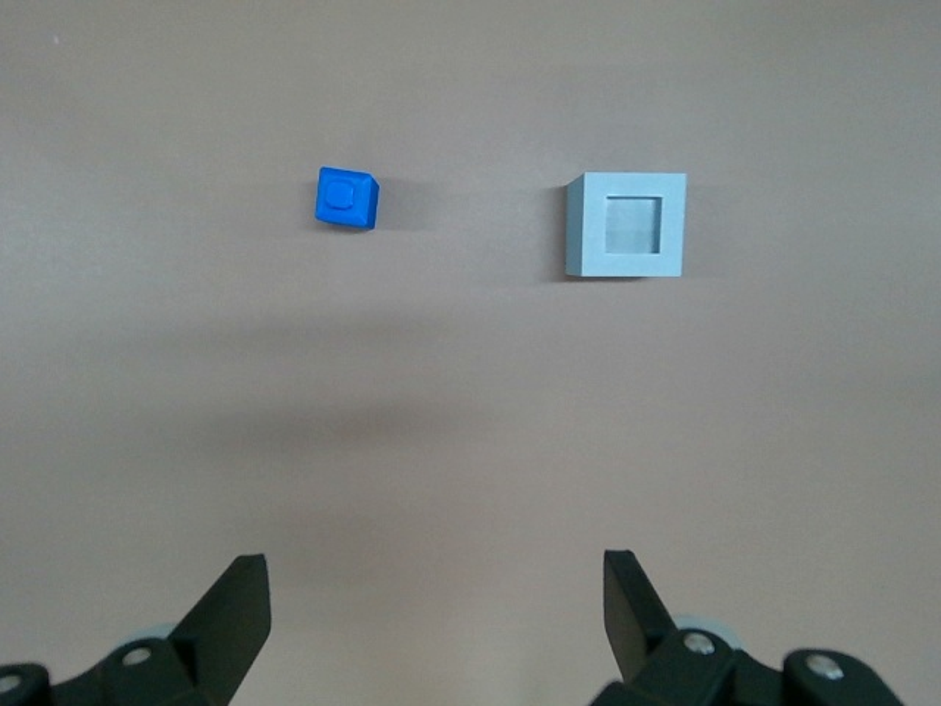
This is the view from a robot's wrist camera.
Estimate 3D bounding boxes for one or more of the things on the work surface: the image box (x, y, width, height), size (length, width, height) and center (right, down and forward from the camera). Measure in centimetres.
blue cube: [315, 166, 64, 63], [4.9, 4.7, 7.4], [-11.0, -14.1, 52.7] cm
blue cube: [566, 172, 121, 106], [9.8, 8.8, 7.9], [13.8, -11.9, 53.3] cm

